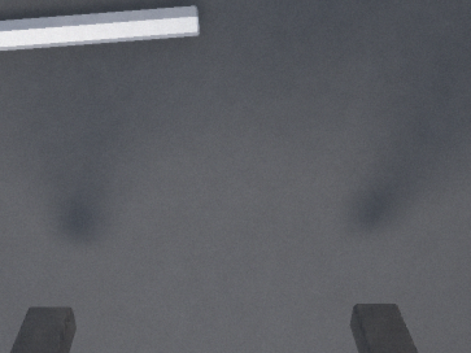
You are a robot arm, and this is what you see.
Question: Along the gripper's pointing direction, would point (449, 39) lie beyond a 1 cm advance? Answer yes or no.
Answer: yes

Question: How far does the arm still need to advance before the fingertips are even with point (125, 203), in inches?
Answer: 0.9 in

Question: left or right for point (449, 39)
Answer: right

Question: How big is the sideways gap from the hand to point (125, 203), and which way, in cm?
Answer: 2.2 cm to the left

